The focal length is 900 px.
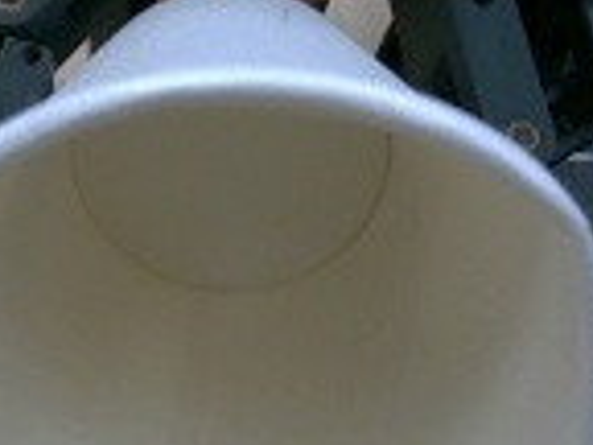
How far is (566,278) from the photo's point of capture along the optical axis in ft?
0.252

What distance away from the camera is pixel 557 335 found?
0.080 metres

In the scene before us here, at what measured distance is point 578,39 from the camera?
0.154m

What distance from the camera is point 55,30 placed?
133 mm

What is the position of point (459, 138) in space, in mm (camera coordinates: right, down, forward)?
(11, -6, 68)

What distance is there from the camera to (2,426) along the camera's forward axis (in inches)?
3.61

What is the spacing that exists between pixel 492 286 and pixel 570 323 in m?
0.012

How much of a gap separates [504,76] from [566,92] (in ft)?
0.058

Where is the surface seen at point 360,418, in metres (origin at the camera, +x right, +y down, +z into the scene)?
(0.007, 0.022, 0.103)

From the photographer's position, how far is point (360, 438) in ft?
0.333

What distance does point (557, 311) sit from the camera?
79 millimetres

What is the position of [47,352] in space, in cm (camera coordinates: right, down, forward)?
(-3.0, 1.6, 10.5)

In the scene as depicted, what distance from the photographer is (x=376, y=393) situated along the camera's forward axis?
0.341 ft

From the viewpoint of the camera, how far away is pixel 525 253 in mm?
82
